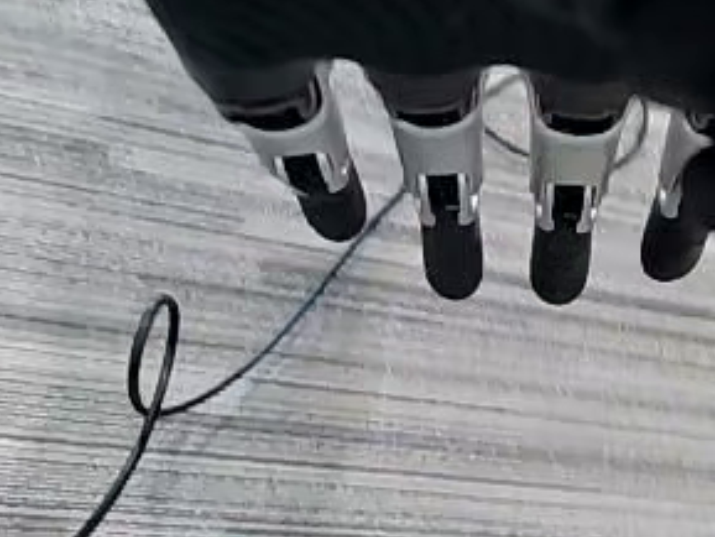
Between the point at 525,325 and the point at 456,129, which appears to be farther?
the point at 525,325

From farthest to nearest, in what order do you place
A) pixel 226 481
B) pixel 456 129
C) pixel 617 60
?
pixel 226 481, pixel 456 129, pixel 617 60

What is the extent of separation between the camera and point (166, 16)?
0.100 m

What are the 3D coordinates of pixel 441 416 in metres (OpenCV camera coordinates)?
(0.073, 0.132, 0.686)

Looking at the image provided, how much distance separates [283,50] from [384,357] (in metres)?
0.607

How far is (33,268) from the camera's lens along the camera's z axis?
70.6 cm

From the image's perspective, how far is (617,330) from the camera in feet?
2.369

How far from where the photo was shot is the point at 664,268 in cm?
19.0

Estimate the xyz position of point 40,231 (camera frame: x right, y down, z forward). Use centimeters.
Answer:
(-24.6, -2.3, 71.6)

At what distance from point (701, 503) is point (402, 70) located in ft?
2.321

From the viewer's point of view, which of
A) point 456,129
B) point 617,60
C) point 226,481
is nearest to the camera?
point 617,60

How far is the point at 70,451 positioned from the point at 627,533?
47.7 cm

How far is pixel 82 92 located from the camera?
2.486 ft

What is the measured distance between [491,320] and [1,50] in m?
0.461

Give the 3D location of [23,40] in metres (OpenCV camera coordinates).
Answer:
(-0.266, -0.181, 0.768)

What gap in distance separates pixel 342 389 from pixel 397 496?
104mm

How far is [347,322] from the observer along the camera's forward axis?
2.306ft

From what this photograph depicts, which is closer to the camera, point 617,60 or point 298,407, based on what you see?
point 617,60

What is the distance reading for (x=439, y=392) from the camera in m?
0.692

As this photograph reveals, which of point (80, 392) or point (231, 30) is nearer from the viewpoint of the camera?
point (231, 30)

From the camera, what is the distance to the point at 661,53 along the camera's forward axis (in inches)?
2.64

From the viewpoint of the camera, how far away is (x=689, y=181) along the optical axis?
0.252 ft

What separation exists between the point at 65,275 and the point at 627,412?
1.632ft
